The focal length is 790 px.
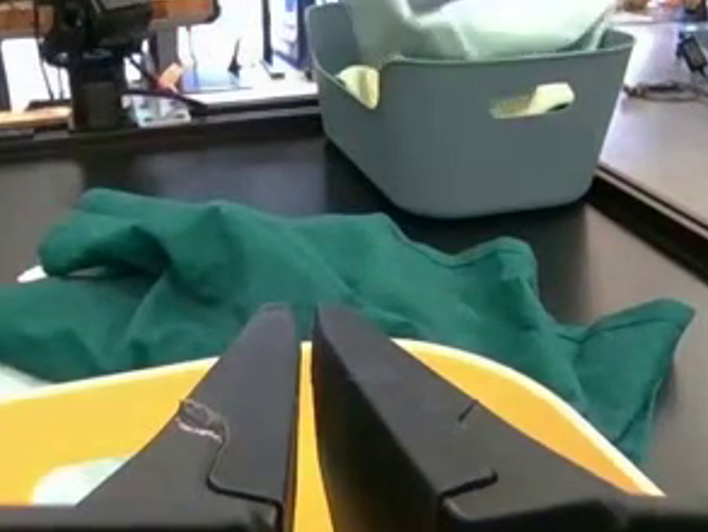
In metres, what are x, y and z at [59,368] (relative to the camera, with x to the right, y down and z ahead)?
(-0.139, 0.049, 0.360)

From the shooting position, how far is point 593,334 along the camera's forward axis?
1.393 ft

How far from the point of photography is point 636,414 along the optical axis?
15.14 inches

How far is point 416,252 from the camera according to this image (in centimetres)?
44.9

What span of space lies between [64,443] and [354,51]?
1.938ft

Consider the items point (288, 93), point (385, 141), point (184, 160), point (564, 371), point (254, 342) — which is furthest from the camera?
point (288, 93)

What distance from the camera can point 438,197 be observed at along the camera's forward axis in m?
0.57

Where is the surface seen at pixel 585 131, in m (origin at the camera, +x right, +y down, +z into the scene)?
(0.164, -0.097, 0.587)

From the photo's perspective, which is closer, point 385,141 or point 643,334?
point 643,334

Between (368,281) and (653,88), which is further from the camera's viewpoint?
(653,88)

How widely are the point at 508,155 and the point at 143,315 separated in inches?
12.10

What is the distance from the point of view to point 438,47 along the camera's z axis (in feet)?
1.90

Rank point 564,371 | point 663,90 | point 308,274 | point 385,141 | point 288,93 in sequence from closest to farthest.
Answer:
point 308,274 < point 564,371 < point 385,141 < point 288,93 < point 663,90

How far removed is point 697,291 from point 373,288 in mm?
229

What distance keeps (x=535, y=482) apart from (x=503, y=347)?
0.34 metres

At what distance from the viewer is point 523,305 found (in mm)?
407

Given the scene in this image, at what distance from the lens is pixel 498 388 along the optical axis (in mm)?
200

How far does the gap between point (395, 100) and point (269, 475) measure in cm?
49.0

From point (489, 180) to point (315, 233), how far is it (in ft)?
0.62

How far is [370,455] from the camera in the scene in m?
0.08

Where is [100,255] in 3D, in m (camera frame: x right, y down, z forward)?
(-0.131, -0.005, 0.394)

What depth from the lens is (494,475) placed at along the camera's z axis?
65 millimetres

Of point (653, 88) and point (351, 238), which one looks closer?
point (351, 238)
